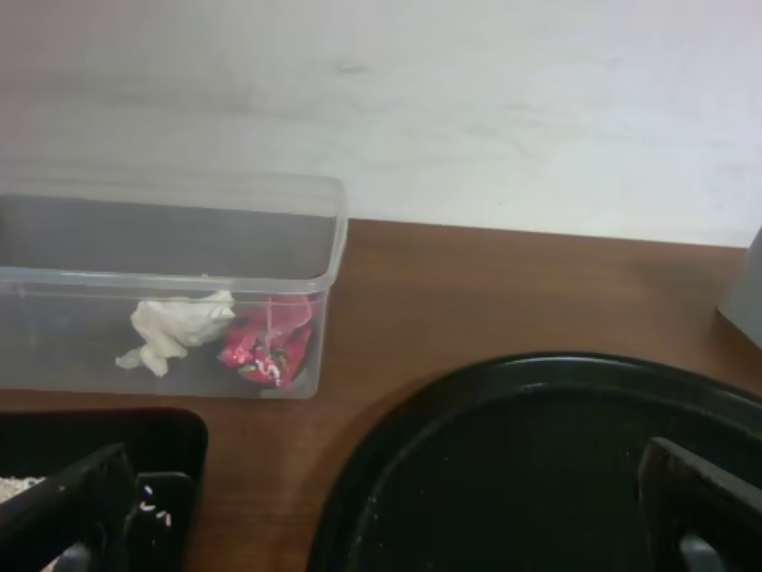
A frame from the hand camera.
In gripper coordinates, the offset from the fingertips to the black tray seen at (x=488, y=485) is 5.6 centimetres to the right, 16.2 centimetres down and 14.7 centimetres forward.
